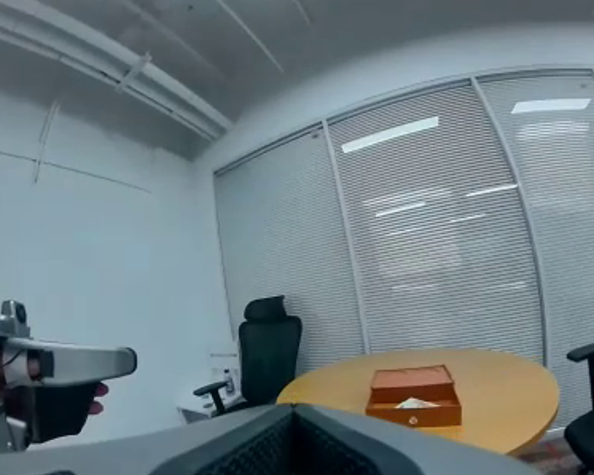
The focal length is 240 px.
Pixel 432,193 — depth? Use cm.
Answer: 140.1 centimetres
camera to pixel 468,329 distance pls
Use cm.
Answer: 114.8 centimetres
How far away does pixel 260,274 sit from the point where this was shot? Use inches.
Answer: 72.6 inches
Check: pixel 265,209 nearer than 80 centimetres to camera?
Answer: no
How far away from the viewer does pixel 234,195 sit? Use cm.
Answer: 210.4 centimetres
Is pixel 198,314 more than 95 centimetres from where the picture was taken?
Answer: yes
